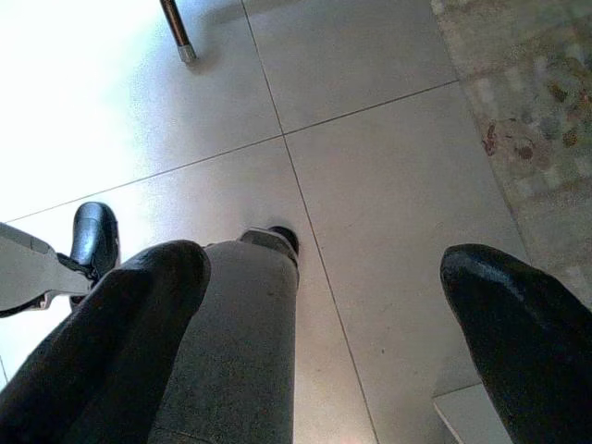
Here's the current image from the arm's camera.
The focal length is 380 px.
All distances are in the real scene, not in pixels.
* **Euclidean distance the point at <392, 243> to the point at <160, 57>:** 50.5 cm
* **the point at <259, 93> distance to camera:** 62.9 cm
* **the point at <259, 93> to the point at <258, 137> straight line:** 7.4 cm
* **the point at <160, 57> depth:** 63.2 cm
* **the point at <258, 137> observed depth:** 62.8 cm
